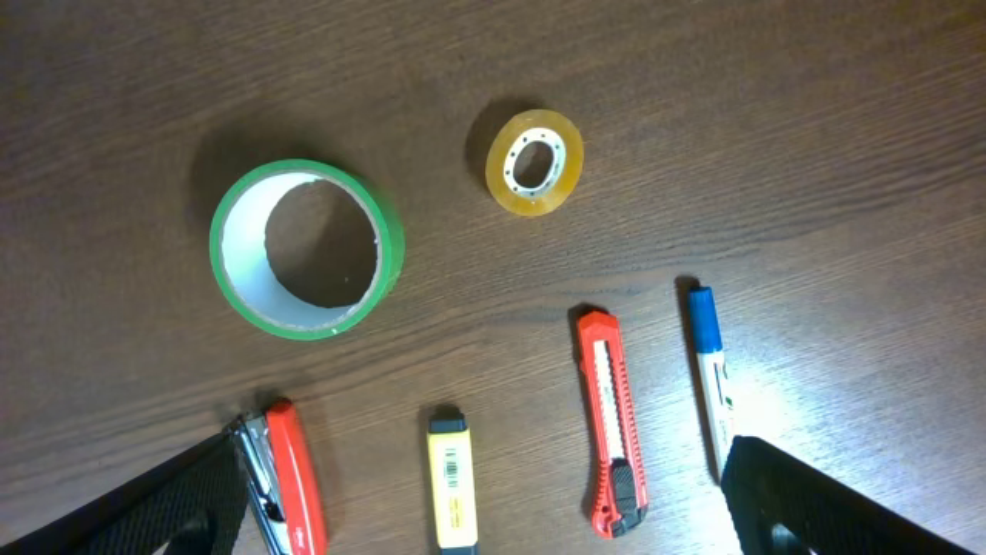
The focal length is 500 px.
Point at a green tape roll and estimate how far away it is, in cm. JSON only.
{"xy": [299, 321], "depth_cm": 26.0}
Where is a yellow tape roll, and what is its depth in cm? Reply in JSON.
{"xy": [539, 125], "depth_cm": 27.0}
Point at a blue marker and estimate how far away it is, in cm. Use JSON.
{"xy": [706, 336], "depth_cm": 29.5}
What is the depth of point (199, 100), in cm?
28.2
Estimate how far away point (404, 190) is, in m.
0.292
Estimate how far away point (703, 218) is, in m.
0.298
